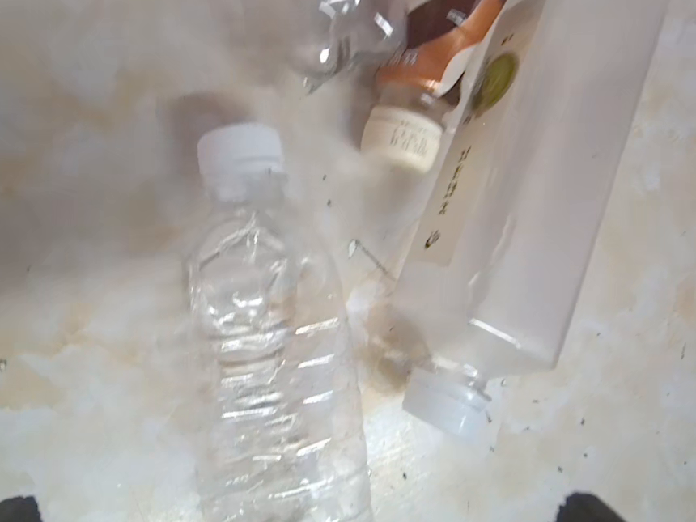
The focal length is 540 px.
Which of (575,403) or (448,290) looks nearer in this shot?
(448,290)

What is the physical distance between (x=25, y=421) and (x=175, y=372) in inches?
2.15

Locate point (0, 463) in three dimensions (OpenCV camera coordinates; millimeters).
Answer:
(-124, 67, 185)

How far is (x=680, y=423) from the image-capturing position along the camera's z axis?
33.0cm

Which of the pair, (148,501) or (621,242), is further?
(621,242)

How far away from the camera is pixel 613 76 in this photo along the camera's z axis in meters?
0.233

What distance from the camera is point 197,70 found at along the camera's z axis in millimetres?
213

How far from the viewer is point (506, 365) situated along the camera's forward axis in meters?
0.218

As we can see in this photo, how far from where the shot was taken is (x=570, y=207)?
0.723 ft

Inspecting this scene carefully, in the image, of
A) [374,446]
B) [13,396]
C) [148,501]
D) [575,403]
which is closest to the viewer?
[13,396]

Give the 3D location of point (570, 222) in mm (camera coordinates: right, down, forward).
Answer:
(85, -15, 220)

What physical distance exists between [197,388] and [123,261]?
5.6cm

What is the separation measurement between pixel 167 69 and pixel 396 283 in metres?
0.130

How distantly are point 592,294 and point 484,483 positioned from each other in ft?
0.356

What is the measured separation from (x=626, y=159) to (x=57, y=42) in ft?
0.957

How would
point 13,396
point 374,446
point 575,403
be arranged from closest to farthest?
1. point 13,396
2. point 374,446
3. point 575,403

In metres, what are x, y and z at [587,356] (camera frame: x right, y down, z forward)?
(0.123, 0.045, 0.302)

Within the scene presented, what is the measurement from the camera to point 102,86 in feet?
0.646

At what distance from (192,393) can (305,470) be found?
0.054 meters

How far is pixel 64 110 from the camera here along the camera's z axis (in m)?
0.192

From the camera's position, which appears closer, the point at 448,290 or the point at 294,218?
the point at 448,290

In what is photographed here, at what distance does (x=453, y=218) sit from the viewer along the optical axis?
8.75 inches

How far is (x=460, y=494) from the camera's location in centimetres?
26.8
